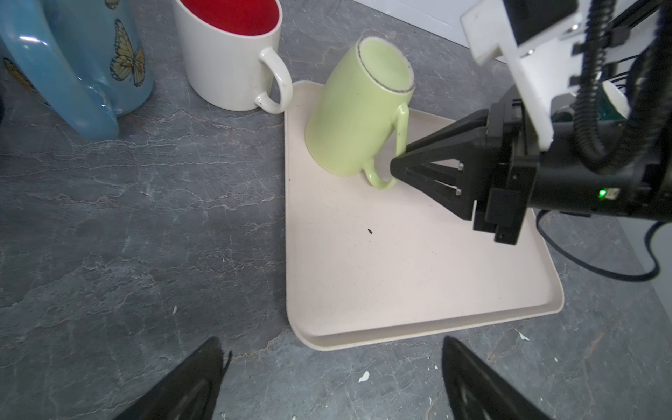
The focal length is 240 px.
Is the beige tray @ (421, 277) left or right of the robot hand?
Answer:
Right.
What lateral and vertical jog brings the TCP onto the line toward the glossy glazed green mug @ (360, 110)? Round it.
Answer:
Right 2 cm, then up 7 cm.
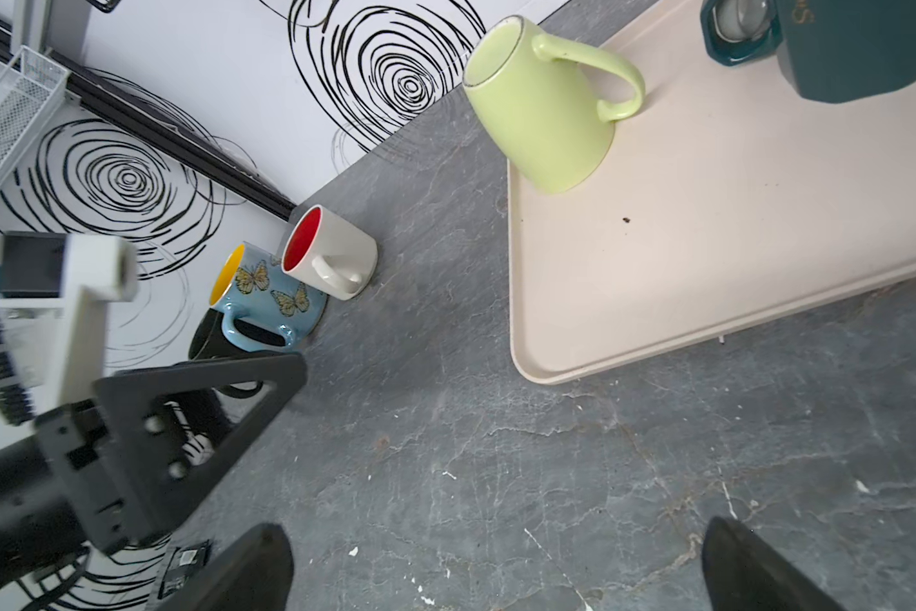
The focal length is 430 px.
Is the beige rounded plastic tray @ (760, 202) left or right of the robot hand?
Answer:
Right.
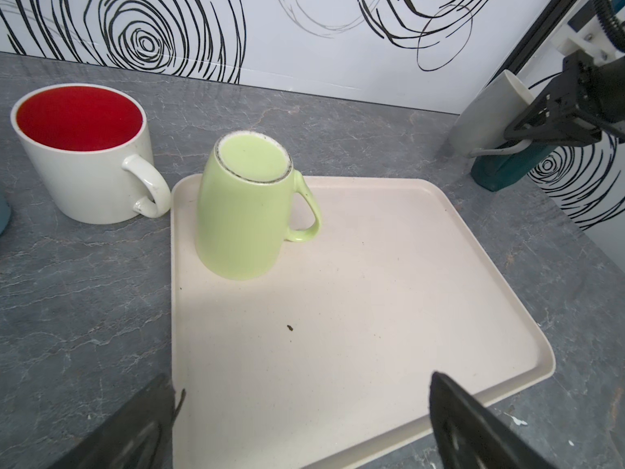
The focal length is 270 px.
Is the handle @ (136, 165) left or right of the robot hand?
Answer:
Left.
